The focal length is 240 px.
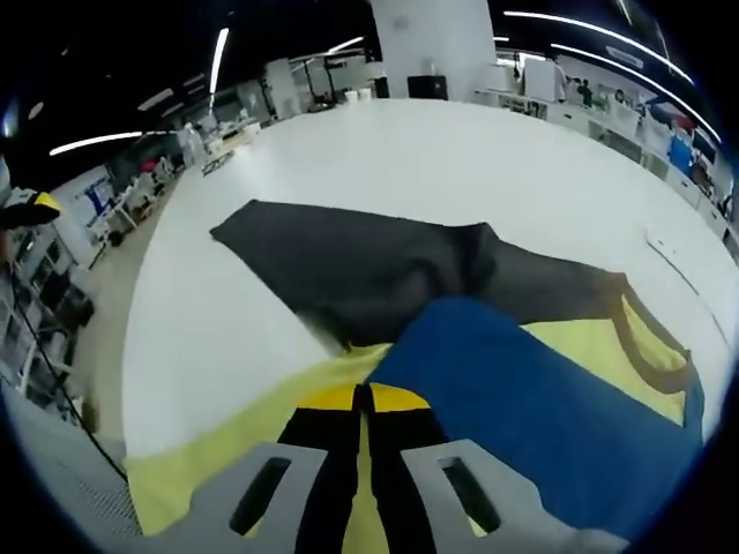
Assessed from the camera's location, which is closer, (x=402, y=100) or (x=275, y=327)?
(x=275, y=327)

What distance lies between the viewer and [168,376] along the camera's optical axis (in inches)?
5.76

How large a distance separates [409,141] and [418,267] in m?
0.346

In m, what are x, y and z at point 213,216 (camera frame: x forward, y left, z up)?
(0.349, 0.258, 0.104)

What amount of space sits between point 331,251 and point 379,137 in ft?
1.215

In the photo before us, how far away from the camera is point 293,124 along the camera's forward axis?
37.09 inches

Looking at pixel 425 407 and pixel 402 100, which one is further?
pixel 402 100

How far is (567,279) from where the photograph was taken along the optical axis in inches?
5.44

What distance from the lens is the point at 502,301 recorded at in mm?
137

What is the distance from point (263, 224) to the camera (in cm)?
27.4

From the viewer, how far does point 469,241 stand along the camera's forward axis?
177mm

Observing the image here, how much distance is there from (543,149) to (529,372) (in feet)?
1.523

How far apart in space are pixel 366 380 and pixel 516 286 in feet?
0.376

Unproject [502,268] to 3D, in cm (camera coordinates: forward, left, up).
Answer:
(15.5, -9.8, 0.7)

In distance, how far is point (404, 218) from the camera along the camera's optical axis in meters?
0.227

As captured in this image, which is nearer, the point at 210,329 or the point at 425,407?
the point at 425,407

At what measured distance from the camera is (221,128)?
13.969 feet
